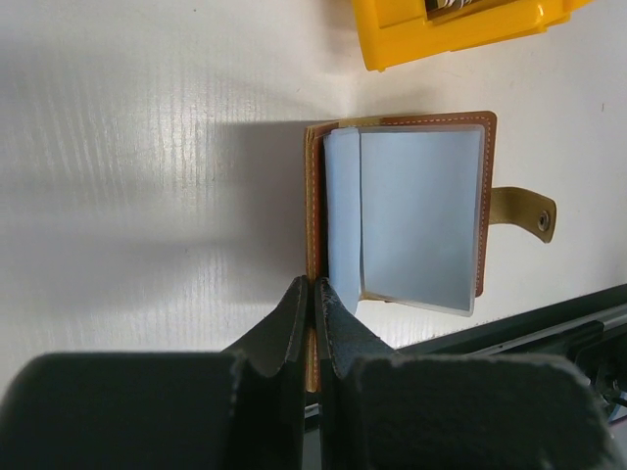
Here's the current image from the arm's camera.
Verify: point (151, 191) has smaller depth from the camera than point (288, 444).
Answer:
No
Need to know how much deeper point (570, 334) is than point (592, 151). No need to be exact. Tell me briefly.
Answer:
0.05 m more distance.
Does the gap between the lens and point (454, 216) exceed 0.4 m?
Answer:
No
Give me the range from the camera to point (117, 21). No need to be exact. Tell me briefly.
Answer:
Depth: 0.14 m.
More than 0.28 m between the camera and point (43, 49)?
Answer:
No
need distance point (43, 49) to point (151, 191)
No need to be exact. Answer in a sentence.
Answer:
It comes to 0.06 m.
